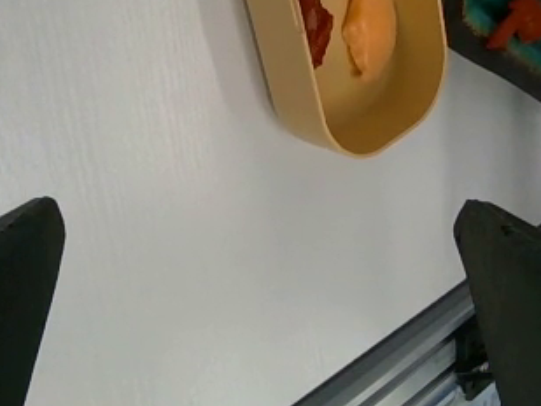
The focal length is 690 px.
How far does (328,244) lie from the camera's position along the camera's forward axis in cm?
42.0

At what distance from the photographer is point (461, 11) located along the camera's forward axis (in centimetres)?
41.9

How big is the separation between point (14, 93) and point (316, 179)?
0.184 metres

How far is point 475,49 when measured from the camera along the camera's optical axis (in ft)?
1.417

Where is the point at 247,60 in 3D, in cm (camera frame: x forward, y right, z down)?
(34.0, -1.2, -7.3)

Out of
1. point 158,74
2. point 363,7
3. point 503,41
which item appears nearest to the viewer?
point 158,74

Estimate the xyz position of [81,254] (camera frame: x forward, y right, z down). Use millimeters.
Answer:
(310, -85, 22)

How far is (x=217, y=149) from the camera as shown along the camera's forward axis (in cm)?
34.4

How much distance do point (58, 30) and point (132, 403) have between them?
0.619 feet

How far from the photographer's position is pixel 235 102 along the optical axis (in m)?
0.343

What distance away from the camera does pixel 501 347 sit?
0.127 metres

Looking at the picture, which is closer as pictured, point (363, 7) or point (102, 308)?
point (102, 308)

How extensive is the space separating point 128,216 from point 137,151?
0.031 m

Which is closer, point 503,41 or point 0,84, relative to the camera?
point 0,84

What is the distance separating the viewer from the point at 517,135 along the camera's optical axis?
0.535 metres

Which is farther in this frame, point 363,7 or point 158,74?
point 363,7

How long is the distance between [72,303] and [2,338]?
0.202 metres

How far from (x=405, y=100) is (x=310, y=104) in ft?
0.285

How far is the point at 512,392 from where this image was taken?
12.3cm

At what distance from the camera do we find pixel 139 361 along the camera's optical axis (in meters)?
0.349

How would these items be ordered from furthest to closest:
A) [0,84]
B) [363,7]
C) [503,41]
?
[503,41] → [363,7] → [0,84]

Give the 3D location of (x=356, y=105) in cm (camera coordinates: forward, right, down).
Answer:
(39.2, 5.0, -5.7)

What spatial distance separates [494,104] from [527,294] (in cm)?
41.8
